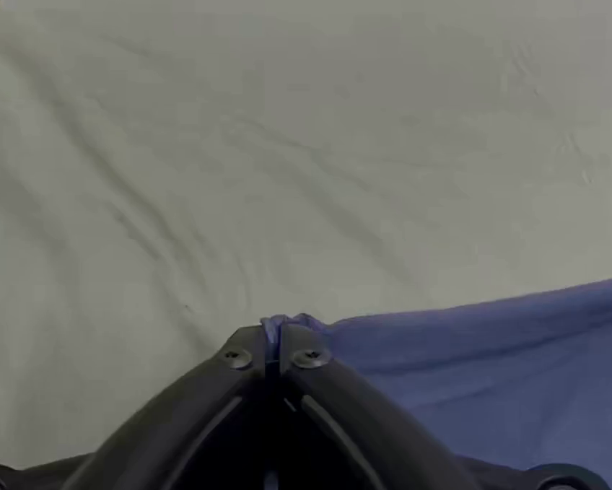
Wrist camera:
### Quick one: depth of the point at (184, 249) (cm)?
about 19.8 cm

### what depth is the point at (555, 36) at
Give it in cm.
about 38.0 cm

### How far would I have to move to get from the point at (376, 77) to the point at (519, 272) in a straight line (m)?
about 0.173 m

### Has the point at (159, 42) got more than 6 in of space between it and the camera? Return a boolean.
true

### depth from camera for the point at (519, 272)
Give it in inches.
about 8.6 in

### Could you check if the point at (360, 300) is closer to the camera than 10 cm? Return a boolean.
false

